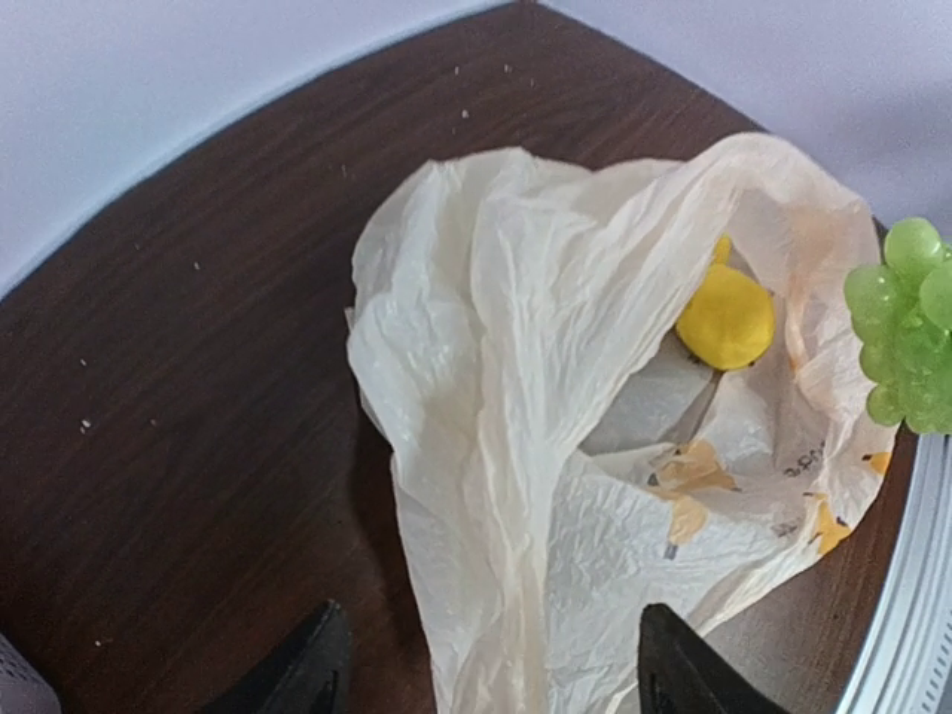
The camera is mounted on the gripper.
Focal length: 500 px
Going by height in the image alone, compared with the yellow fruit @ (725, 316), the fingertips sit lower.
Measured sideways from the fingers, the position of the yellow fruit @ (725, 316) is 0.152 meters right.
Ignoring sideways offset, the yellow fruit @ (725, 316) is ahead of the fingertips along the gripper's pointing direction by 0.230 meters.
